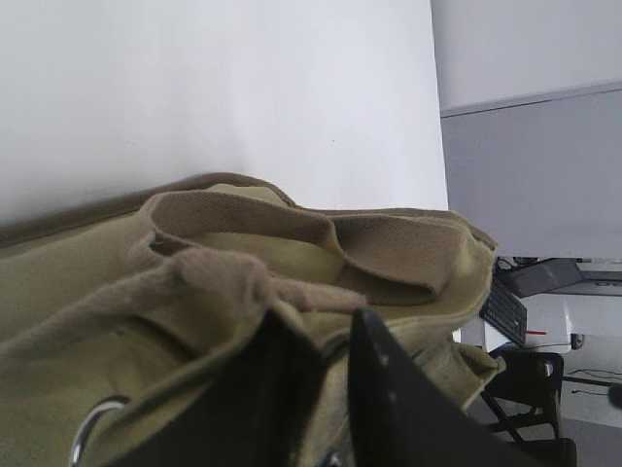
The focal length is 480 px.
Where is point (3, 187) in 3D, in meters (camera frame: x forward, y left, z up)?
(0.173, 0.110, 0.011)

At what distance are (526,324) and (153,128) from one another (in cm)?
188.8

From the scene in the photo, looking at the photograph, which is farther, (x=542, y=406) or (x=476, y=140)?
(x=542, y=406)

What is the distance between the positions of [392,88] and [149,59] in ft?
0.926

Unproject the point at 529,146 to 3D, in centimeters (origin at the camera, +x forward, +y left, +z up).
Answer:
(97.7, -44.3, 14.4)

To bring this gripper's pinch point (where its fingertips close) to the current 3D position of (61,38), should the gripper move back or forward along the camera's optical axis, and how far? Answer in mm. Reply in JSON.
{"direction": "forward", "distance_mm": 70}

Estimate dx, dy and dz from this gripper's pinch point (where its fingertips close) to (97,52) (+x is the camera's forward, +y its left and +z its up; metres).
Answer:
(0.082, 0.092, 0.105)

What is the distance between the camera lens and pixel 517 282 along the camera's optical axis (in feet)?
5.270

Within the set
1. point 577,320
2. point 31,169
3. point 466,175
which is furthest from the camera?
point 577,320

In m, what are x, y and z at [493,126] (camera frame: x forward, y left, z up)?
(0.976, -0.370, 0.184)

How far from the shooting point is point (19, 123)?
0.584 ft

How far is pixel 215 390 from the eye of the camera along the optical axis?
0.080 metres

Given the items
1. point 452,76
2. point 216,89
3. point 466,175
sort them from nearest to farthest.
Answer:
point 216,89
point 452,76
point 466,175

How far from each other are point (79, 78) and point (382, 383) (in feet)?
0.580

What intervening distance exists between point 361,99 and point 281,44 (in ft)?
0.363

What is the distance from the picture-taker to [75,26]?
0.635ft

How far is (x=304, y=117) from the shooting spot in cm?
32.9

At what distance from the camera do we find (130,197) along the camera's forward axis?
209 millimetres

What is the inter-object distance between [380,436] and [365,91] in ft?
1.186

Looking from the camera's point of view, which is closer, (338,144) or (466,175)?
(338,144)

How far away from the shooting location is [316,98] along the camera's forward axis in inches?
13.46

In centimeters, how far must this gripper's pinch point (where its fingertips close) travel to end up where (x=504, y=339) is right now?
168.3

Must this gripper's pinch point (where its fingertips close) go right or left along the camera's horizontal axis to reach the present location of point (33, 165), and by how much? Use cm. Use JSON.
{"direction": "left", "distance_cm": 10.7}

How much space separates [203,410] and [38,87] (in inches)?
6.30

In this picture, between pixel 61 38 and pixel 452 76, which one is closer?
pixel 61 38

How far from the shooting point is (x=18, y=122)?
178 mm

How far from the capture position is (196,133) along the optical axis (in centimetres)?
24.6
